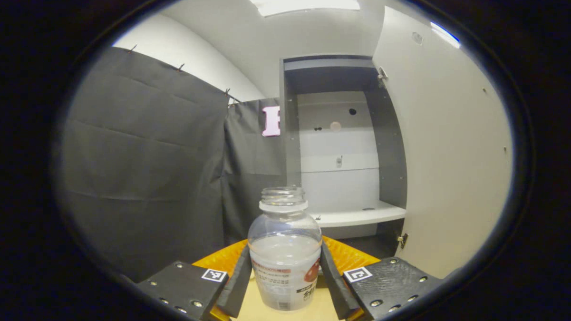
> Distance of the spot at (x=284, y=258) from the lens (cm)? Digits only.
9.9
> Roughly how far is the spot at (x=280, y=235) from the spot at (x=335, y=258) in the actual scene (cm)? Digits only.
5.6
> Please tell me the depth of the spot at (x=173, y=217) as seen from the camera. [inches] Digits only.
24.1
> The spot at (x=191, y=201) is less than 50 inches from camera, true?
yes
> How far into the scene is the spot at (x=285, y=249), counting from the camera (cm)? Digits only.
10.4
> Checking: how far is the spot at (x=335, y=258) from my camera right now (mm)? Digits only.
102
